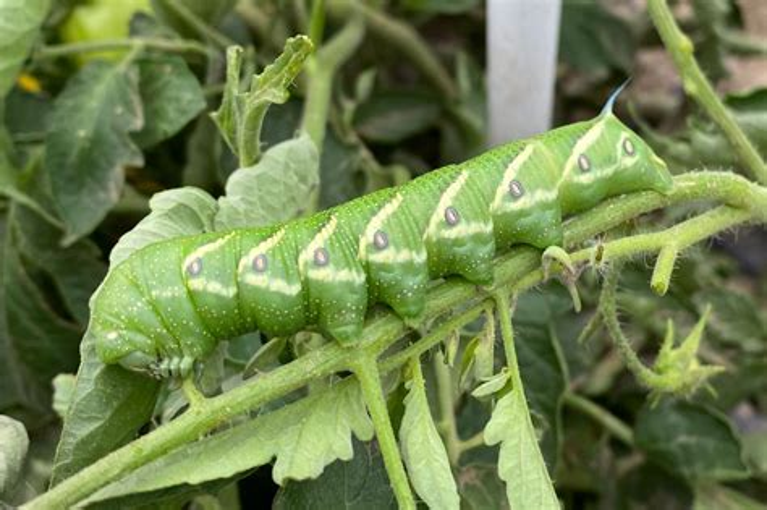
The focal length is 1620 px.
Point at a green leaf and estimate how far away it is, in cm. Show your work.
Pixel: (261, 444)
Edges: (89, 499), (364, 415)
Size in pixels = sqrt((364 - 89)**2 + (499 - 415)**2) = 288 px
True size ~ 4.0 cm
Distance from the camera = focal length * true size / size in pixels = 1620 * 4.0 / 288 = 22.5 cm
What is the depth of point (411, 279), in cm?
23.1
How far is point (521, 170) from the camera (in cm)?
24.1
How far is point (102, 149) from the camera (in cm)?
29.9
